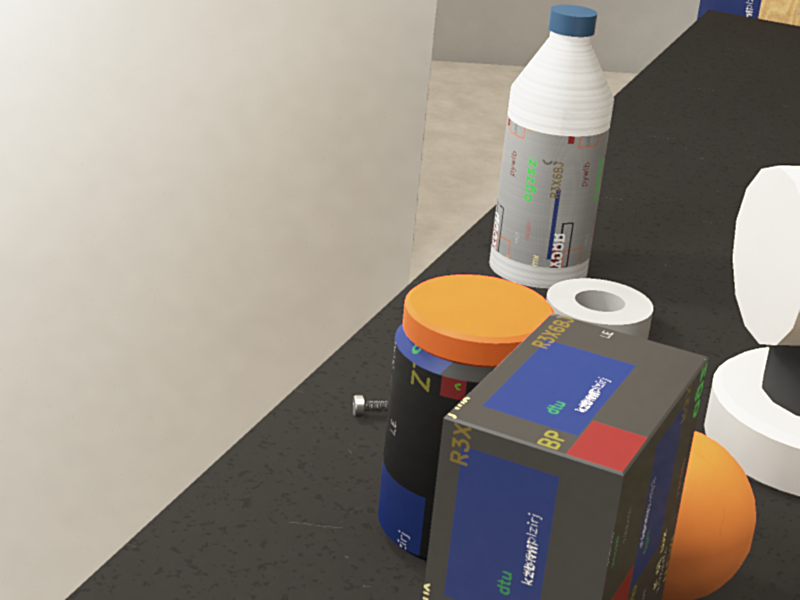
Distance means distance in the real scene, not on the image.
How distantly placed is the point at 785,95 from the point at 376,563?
916 millimetres

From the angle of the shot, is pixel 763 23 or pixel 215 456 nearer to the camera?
pixel 215 456

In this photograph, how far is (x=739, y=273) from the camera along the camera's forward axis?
81.8 cm

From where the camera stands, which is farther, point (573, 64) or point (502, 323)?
point (573, 64)

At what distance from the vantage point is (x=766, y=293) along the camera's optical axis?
0.783 metres

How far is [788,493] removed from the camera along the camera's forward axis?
789 mm

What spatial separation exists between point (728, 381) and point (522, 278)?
8.32 inches

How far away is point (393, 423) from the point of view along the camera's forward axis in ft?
2.281

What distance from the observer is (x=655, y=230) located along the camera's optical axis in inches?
44.00

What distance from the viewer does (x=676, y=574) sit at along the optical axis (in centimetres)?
65.9

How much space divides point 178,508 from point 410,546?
4.58 inches

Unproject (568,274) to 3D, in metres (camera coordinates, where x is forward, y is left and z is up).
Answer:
(1.006, -0.112, 0.017)

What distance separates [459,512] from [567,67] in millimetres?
507

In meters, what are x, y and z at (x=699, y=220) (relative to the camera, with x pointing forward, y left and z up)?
(1.144, -0.227, 0.060)

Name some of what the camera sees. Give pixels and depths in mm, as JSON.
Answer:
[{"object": "bottle", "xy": [553, 157], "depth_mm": 967}]

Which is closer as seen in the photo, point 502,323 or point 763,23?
point 502,323

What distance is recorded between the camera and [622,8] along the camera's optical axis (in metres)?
3.842

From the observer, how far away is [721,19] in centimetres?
172.9
